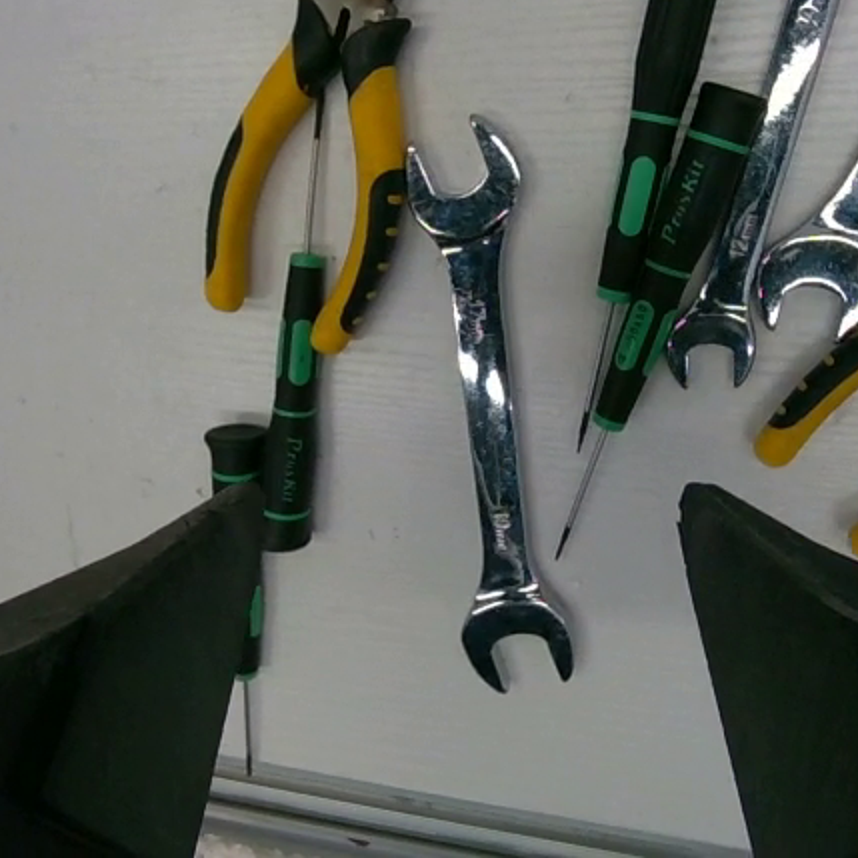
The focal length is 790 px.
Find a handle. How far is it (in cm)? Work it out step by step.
Location: (373, 49)
Edges: (351, 339), (384, 21)
Size in pixels = sqrt((384 - 351)^2 + (339 - 21)^2) = 320 px
True size ≈ 8.9 cm
Distance from the camera = focal length * true size / size in pixels = 790 * 8.9 / 320 = 22.0 cm
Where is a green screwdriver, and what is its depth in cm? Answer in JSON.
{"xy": [705, 177], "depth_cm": 19.9}
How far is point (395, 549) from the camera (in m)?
0.266
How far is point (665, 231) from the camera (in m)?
0.206
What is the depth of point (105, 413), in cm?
27.7
